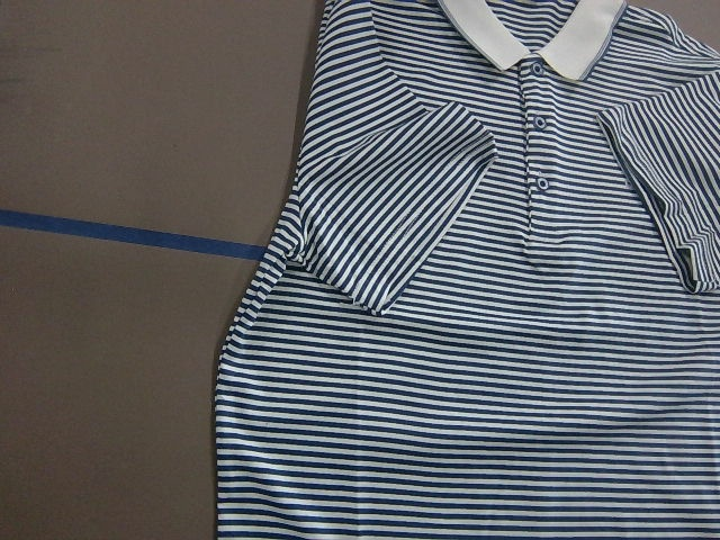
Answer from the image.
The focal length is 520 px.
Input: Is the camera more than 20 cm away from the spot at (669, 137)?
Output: yes
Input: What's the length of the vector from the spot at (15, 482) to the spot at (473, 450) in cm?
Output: 27.1 cm
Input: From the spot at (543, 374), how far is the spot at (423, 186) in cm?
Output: 15.7 cm
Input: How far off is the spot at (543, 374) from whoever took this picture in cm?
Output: 36.7 cm
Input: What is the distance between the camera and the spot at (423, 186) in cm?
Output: 37.4 cm
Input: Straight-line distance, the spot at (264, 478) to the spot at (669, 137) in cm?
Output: 41.8 cm
